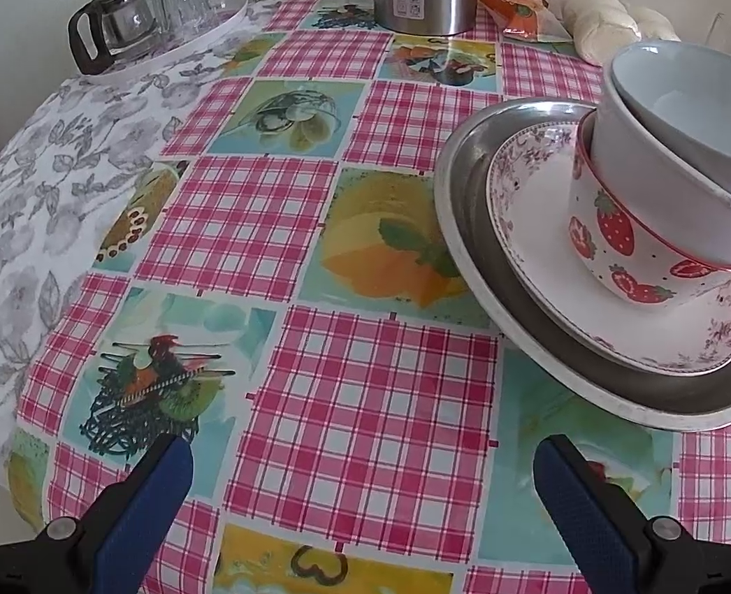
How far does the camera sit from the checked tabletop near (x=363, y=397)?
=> 21.8 cm.
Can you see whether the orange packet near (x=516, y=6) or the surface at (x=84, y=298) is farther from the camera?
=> The orange packet near (x=516, y=6).
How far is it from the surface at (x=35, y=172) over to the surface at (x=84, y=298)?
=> 24.0 cm.
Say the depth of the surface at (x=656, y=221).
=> 14.1 cm.
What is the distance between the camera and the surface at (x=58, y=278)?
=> 28.0 cm.
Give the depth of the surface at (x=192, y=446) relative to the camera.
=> 20.3 cm.
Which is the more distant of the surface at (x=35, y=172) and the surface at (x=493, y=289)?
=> The surface at (x=35, y=172).
